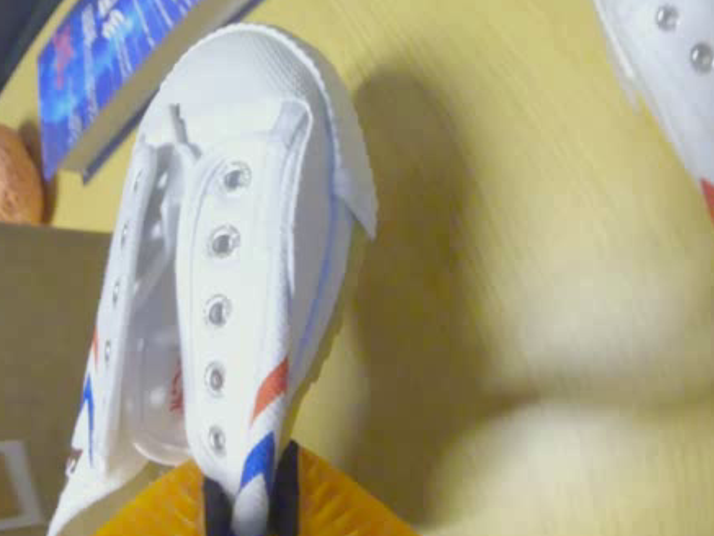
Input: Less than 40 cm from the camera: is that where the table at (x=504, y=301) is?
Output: Yes
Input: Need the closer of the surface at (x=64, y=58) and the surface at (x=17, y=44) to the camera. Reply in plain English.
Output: In the comparison between the surface at (x=64, y=58) and the surface at (x=17, y=44), the closer to the camera is the surface at (x=64, y=58).
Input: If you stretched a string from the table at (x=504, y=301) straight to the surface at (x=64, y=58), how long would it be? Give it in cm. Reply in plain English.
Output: As the crow flies, the table at (x=504, y=301) to the surface at (x=64, y=58) is 41.7 cm.
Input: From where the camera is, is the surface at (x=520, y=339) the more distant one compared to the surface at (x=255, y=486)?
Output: Yes
